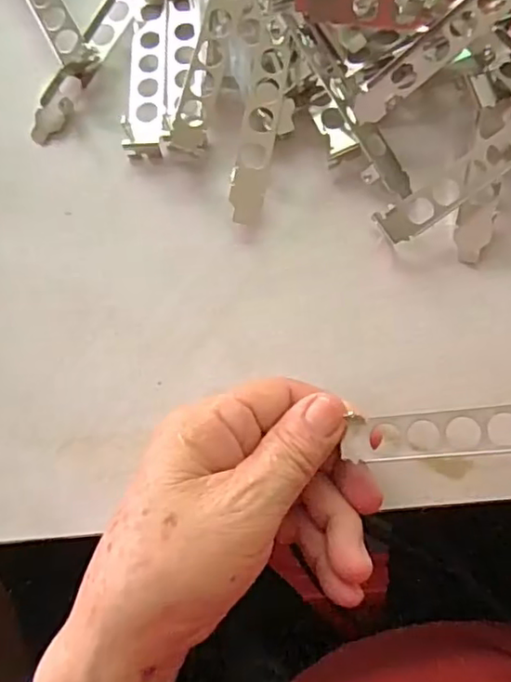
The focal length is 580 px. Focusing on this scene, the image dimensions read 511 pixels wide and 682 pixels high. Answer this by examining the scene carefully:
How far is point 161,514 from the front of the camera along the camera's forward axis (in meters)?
0.212

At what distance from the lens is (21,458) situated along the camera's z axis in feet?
0.983

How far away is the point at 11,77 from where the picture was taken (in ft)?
1.064

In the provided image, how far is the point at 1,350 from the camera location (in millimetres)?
304

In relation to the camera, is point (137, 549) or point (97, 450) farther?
point (97, 450)

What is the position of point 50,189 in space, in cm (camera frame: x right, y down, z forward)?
(-11.1, -8.3, 31.5)

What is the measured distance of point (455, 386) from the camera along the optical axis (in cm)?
28.4

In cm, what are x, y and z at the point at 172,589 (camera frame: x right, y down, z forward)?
(-2.8, 8.5, 20.5)

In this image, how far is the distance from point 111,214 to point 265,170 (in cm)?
8.6

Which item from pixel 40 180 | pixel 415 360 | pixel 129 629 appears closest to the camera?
pixel 129 629

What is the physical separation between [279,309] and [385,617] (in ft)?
1.020

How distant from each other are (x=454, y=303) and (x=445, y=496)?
0.312ft

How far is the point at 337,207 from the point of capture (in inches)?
11.89

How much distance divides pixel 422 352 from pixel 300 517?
100 mm

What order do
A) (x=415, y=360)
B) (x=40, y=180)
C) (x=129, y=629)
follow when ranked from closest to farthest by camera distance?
(x=129, y=629), (x=415, y=360), (x=40, y=180)

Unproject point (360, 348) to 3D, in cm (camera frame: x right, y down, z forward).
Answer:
(5.3, 0.4, 29.1)

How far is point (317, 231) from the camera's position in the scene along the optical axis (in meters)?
0.301

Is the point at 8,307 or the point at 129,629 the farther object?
the point at 8,307

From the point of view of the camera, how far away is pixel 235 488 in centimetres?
21.7

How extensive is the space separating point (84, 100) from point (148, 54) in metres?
0.044

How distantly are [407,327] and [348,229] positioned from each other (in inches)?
2.34

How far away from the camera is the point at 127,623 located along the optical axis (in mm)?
205
